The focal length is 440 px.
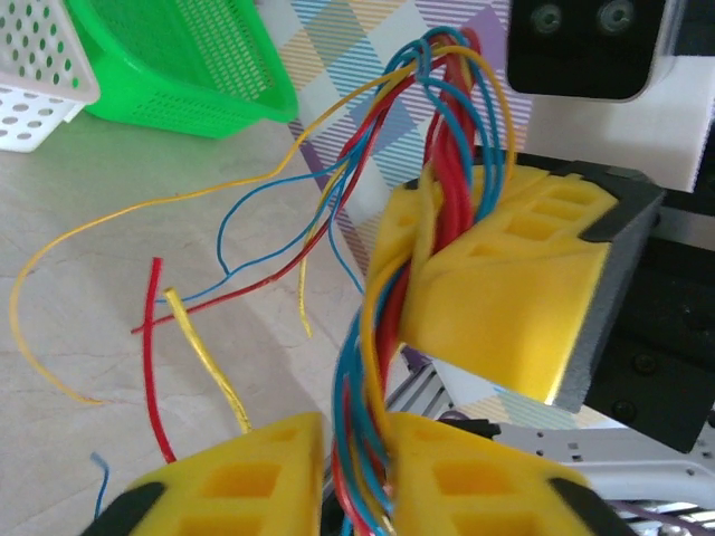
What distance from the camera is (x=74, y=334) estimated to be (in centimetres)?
29.6

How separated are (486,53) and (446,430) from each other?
26.94 inches

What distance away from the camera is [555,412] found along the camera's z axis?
666mm

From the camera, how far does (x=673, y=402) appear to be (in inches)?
4.56

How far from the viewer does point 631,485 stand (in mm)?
350

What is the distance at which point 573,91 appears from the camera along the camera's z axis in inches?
5.07

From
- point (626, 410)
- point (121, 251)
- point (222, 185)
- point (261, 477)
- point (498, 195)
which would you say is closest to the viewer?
point (261, 477)

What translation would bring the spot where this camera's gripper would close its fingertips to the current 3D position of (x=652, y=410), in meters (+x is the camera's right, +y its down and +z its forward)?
(0.082, 0.003, 0.026)

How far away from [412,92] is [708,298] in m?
0.648

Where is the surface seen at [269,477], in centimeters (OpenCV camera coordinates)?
(-1.3, 3.4, 7.1)

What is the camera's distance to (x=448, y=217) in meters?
0.086

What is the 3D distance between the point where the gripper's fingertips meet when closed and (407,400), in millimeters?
552

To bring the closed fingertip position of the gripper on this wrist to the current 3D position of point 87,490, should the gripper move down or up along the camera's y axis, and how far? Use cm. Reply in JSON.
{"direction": "down", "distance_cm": 9.8}

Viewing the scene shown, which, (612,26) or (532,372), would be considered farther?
(612,26)

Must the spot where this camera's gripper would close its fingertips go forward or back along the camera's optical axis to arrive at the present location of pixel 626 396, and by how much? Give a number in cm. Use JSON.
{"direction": "forward", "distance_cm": 3.0}

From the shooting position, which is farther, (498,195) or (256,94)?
(256,94)

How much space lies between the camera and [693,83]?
0.118 metres

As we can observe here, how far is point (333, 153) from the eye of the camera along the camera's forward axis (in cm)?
76.8

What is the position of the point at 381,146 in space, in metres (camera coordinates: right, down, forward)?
(0.050, -0.204, 0.728)

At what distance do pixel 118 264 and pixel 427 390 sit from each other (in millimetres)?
492

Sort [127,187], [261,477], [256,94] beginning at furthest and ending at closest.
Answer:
[256,94] → [127,187] → [261,477]

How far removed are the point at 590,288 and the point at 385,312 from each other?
0.038m

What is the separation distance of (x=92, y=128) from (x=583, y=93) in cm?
40.0

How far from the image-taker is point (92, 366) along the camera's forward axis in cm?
29.5

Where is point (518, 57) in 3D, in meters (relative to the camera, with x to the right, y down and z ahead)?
(0.052, -0.066, 0.134)

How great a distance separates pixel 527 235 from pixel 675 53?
0.074 meters

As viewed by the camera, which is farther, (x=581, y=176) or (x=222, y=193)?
(x=222, y=193)
